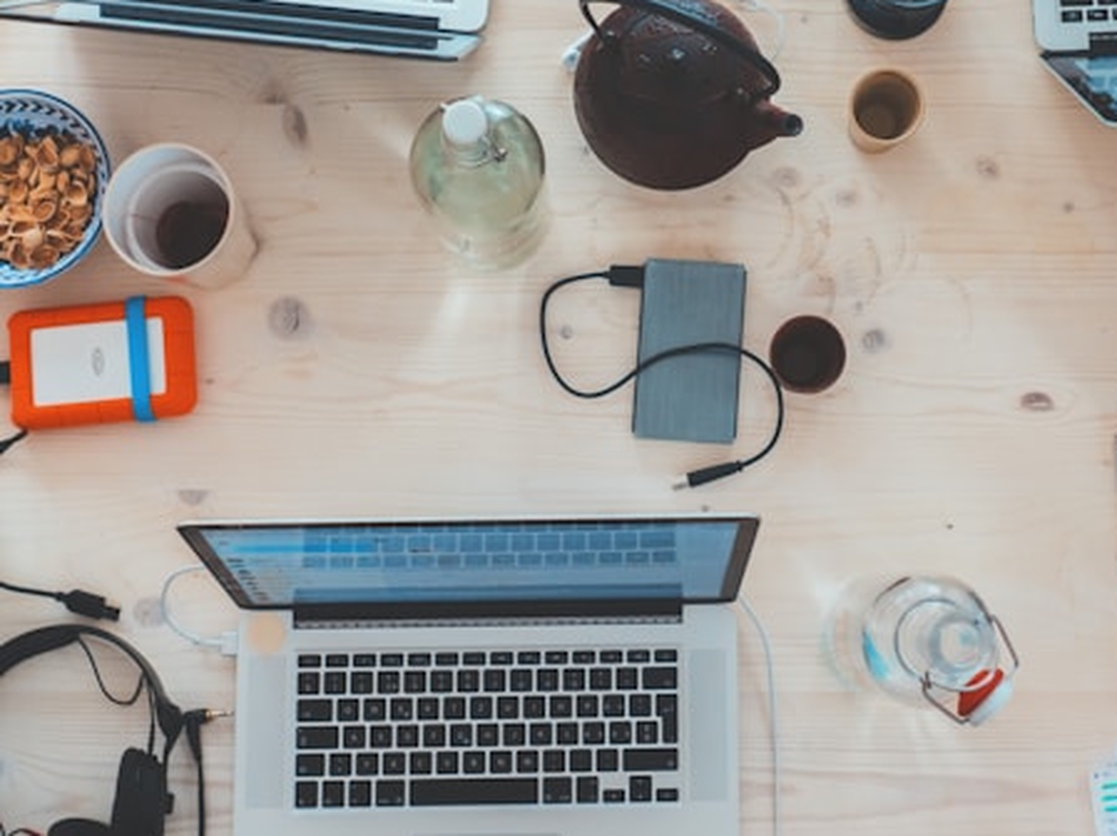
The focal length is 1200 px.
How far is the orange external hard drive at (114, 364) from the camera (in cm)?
99.6
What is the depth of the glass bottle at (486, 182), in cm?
95.3
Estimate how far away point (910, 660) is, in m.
0.961
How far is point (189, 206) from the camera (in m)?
0.988
